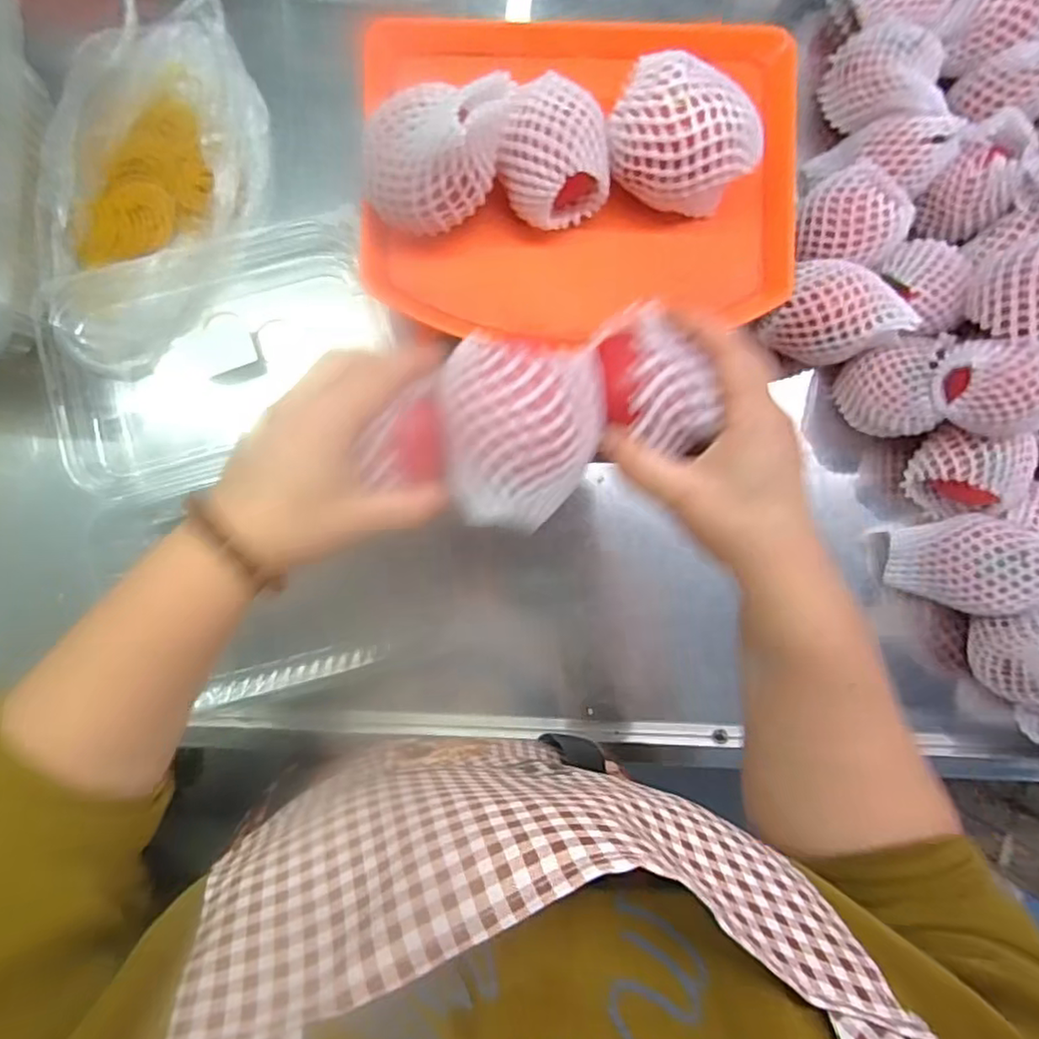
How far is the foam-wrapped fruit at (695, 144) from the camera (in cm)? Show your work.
Edges: (685, 51), (686, 217)
Actual span ≈ 10.4 cm
Span in the image = √((686 − 685)² + (217 − 51)²) = 166 px
Focal length ≈ 620 px
Depth = focal length × actual span ÷ span in the image = 620 × 10.4 ÷ 166 = 38.8 cm
